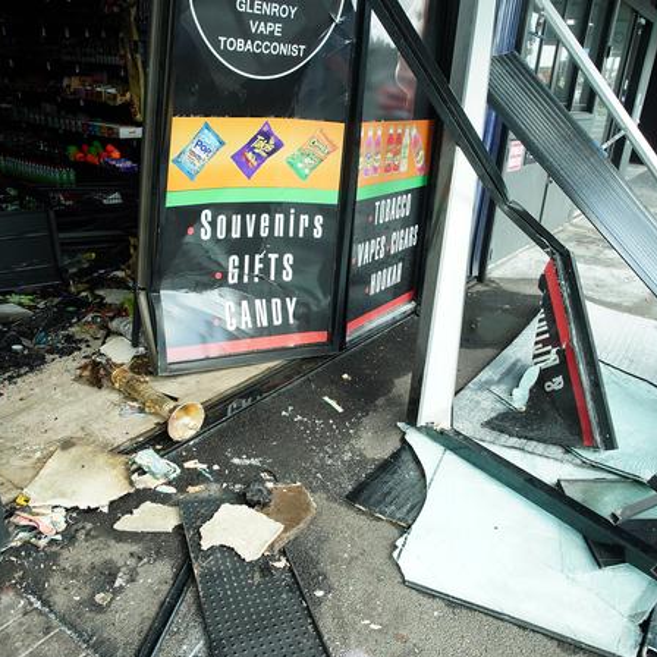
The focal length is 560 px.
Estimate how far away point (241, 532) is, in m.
2.40
